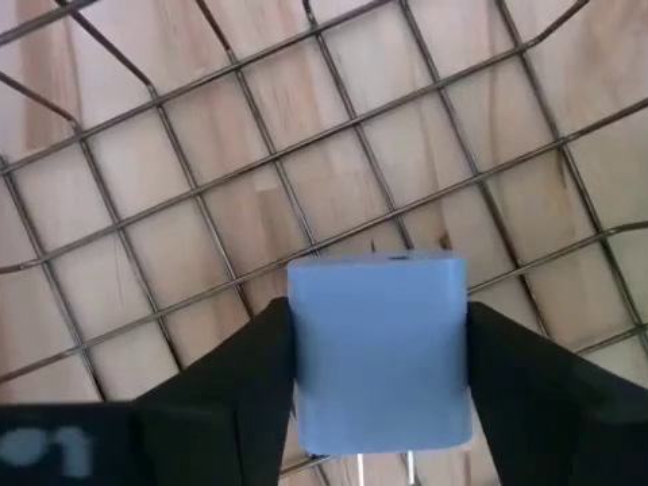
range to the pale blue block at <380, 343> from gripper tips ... 1.5 cm
